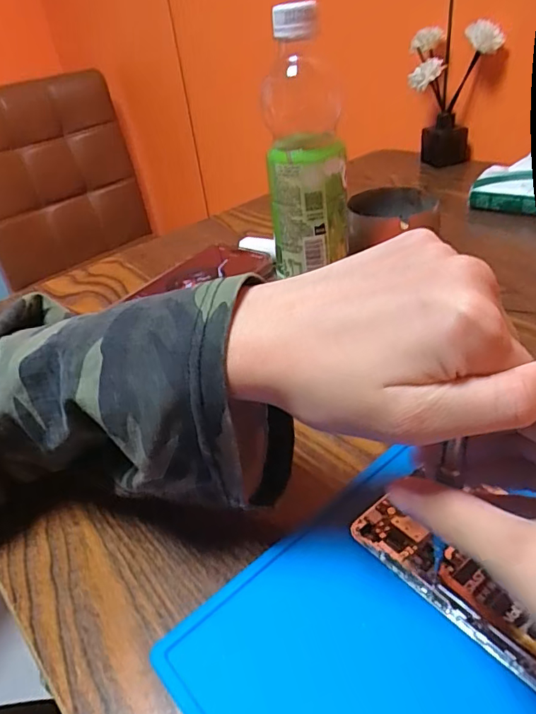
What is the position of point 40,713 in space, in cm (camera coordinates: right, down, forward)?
(-17.3, 27.1, 39.4)

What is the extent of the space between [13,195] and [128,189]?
273mm

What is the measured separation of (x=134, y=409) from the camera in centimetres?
20.3

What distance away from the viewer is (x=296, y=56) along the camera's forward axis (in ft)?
1.119

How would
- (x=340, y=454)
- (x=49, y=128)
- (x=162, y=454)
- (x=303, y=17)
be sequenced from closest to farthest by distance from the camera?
1. (x=162, y=454)
2. (x=340, y=454)
3. (x=303, y=17)
4. (x=49, y=128)

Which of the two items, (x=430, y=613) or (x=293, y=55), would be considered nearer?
(x=430, y=613)

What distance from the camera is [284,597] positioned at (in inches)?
9.05

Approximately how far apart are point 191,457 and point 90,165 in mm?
1261

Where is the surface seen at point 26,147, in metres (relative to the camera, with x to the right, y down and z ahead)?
(-0.555, -0.482, 1.192)

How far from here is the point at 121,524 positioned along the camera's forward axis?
27.3 centimetres

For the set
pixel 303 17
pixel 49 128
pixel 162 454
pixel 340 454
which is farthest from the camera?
pixel 49 128

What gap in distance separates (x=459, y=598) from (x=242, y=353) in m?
0.138

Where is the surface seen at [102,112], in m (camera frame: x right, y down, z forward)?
(-0.403, -0.597, 1.264)

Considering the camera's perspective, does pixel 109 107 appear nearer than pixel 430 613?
No

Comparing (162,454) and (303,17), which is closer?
(162,454)

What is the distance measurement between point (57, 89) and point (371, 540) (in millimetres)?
1312

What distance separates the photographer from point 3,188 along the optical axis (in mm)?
1232

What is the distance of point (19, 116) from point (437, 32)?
940 mm

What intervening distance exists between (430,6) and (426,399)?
2.194ft

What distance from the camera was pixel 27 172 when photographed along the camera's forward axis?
119.4 centimetres

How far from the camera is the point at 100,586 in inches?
9.68

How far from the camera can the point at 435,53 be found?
65.1 cm

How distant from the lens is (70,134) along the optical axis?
4.069 feet
